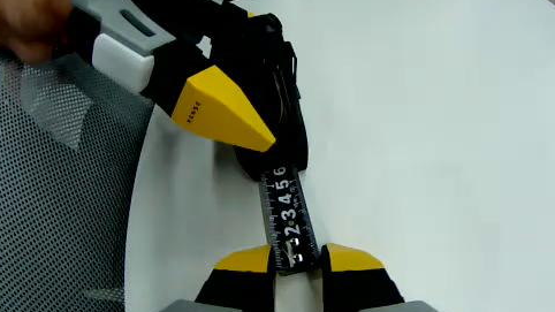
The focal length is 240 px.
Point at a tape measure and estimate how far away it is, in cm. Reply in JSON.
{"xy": [290, 235], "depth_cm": 11.9}
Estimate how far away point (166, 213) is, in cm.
15.1
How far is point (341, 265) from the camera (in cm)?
8.5
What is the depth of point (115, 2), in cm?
8.2
